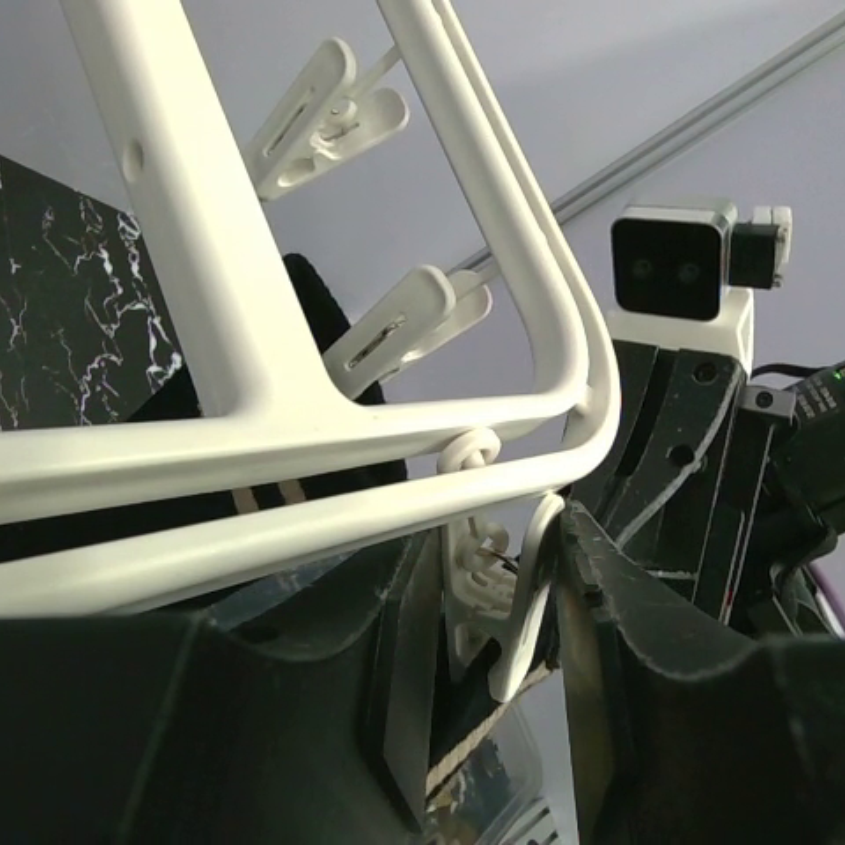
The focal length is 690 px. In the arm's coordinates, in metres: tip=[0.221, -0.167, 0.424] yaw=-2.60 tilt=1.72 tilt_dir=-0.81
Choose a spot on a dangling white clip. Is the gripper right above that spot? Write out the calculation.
Dangling white clip: pixel (523, 608)
Going straight down, the gripper lands at: (500, 517)
Error right in the image ≈ 0.006 m
Error up in the image ≈ -0.020 m
Image right, in the arm's axes = (cos(yaw), sin(yaw)) = (cos(-2.60), sin(-2.60)) = (-0.857, -0.516)
Image up, in the arm's axes = (-sin(yaw), cos(yaw)) = (0.516, -0.857)
Move = error right * image right + error up * image up = 0.006 * (-0.857, -0.516) + (-0.020) * (0.516, -0.857) = (-0.015, 0.014) m
Goal = tip + move = (0.221, -0.167) + (-0.015, 0.014) = (0.206, -0.153) m
Length of the move = sqrt((-0.015)^2 + 0.014^2) = 0.021 m
Lined up (within 0.02 m)? 0.021 >= 0.02, so no
